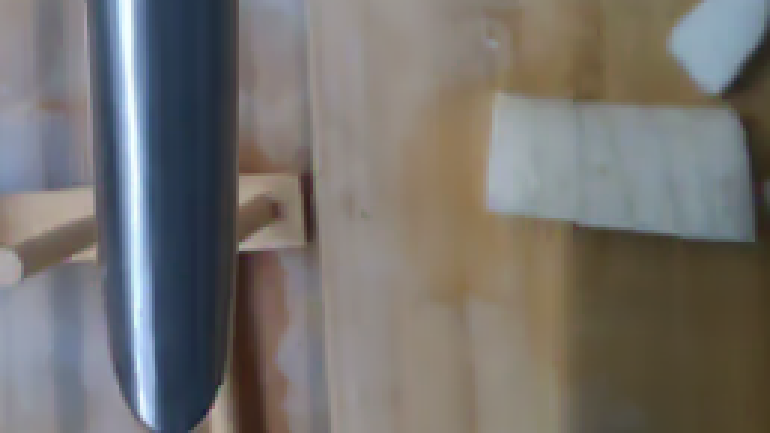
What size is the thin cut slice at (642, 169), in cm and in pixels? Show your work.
Physical size: about 6.2 cm
Endpoints: (490, 159), (749, 177)
Apparent size = sqrt((749 - 490)^2 + (177 - 159)^2) = 260 px
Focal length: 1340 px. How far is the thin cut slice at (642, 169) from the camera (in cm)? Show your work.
Depth = focal length * physical size / apparent size = 1340 * 6.2 / 260 = 32.0 cm
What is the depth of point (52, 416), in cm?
41.7
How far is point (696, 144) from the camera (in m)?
0.335
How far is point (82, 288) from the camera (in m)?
0.409
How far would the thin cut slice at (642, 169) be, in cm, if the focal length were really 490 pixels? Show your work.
Depth = focal length * physical size / apparent size = 490 * 6.2 / 260 = 11.7 cm
